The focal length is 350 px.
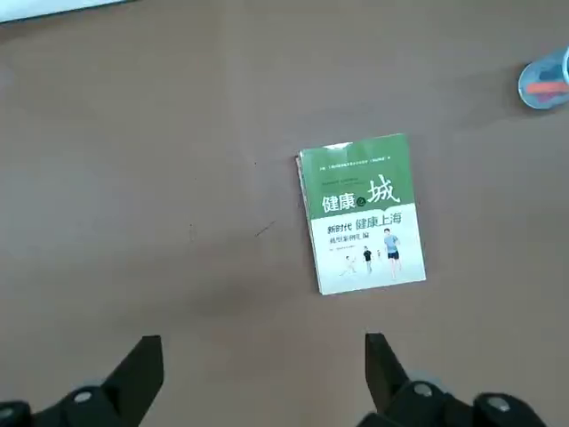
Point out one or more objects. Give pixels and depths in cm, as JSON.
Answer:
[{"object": "green-and-white book", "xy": [360, 212], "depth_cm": 55.8}]

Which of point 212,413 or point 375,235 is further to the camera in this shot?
point 212,413

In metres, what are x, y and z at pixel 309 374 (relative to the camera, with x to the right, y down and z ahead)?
(0.044, 0.288, 0.618)

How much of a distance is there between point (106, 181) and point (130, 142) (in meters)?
0.079

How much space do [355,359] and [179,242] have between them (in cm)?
37.8

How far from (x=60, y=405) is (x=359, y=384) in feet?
2.023

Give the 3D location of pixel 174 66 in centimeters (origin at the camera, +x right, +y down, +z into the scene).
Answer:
(-18.9, -25.4, 58.4)

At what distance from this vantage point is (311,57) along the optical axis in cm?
58.4

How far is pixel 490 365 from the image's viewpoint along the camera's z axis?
619 millimetres

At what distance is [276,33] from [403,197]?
1.143 feet

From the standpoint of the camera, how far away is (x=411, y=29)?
0.582 m

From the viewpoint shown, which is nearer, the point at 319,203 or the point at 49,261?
the point at 319,203

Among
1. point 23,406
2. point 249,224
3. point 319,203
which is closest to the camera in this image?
point 23,406

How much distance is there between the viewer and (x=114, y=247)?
603 millimetres

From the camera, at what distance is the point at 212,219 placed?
601 mm

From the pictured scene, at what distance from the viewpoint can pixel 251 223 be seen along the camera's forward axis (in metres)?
0.601

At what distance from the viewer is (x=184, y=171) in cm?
59.5

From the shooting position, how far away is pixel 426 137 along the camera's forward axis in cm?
59.4
